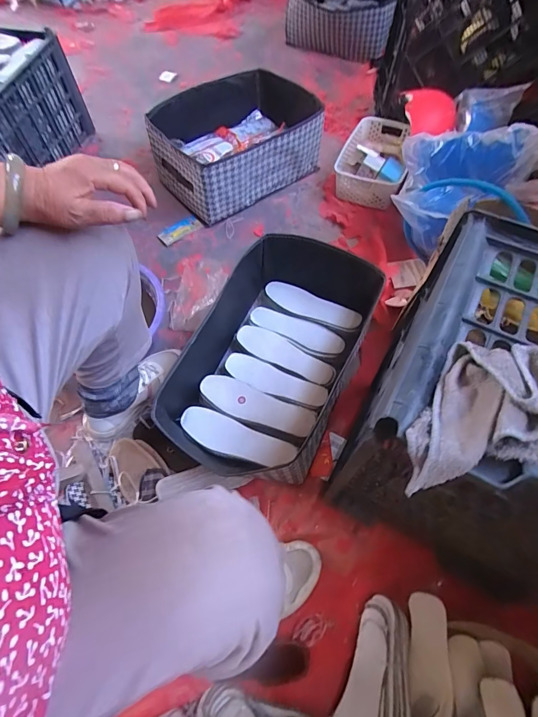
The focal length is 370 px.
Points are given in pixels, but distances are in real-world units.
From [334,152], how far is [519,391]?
1.181 meters

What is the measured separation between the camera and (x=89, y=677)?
0.771 ft

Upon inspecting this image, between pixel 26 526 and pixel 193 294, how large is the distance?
30.12 inches

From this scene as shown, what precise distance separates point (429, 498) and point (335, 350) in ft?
1.428

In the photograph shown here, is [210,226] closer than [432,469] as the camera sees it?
No

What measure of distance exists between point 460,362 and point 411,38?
114.2cm

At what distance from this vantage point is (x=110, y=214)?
0.375 meters

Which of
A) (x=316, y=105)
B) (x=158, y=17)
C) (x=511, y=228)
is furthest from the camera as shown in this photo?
(x=158, y=17)

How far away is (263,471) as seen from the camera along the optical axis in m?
0.569

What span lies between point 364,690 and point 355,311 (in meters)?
0.661

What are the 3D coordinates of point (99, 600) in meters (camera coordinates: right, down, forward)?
(-0.115, 0.164, 0.250)

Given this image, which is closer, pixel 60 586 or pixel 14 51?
pixel 60 586

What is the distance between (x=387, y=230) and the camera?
1.056m

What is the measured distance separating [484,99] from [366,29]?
675 mm

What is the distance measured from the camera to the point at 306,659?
1.948 ft

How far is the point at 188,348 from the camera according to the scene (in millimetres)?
654

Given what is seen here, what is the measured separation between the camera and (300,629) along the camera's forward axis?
1.977 feet

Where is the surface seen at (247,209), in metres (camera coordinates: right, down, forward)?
(-0.063, -0.438, 1.081)

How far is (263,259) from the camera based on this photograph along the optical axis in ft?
2.683

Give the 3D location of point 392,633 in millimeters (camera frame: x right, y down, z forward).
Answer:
(187, 417, 558)

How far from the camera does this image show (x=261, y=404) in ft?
2.386

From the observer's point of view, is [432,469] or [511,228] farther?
[511,228]

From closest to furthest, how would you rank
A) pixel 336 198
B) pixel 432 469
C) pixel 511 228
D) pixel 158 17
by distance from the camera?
pixel 432 469 → pixel 511 228 → pixel 336 198 → pixel 158 17
